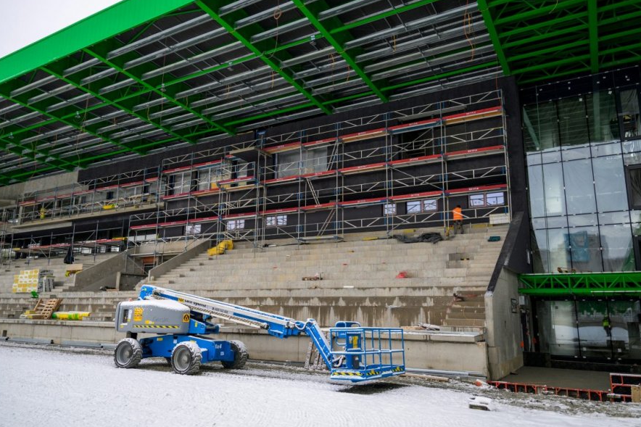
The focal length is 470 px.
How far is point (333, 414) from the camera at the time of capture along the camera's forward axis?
747 cm

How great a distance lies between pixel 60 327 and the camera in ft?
68.3

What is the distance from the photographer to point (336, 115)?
86.4 ft

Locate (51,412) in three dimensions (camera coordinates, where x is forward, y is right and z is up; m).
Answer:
(7.29, -4.19, -3.09)

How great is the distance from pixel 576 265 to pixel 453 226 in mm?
5338

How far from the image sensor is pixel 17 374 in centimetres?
1112

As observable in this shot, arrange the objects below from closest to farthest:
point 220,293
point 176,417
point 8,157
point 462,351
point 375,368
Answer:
point 176,417 → point 375,368 → point 462,351 → point 220,293 → point 8,157

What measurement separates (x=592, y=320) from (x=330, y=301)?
11.2 metres

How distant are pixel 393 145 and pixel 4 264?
33438 mm

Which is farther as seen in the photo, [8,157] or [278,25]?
[8,157]

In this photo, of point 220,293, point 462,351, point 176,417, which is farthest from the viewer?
point 220,293

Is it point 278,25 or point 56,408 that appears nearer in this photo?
point 56,408

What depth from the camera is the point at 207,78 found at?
24.5 metres

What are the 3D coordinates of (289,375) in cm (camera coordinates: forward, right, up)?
(1219, -80, -424)

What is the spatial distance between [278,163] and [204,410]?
21.6m

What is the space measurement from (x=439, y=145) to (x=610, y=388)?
13416mm

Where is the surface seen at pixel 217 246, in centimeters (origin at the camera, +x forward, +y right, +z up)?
(2728, -604, -191)

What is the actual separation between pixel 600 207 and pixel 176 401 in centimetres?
1915

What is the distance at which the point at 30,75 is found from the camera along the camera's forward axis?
24622 millimetres

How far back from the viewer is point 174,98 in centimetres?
2542

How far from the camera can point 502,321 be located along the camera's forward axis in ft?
46.9

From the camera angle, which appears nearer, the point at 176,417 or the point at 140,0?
the point at 176,417

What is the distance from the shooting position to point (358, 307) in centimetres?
1539
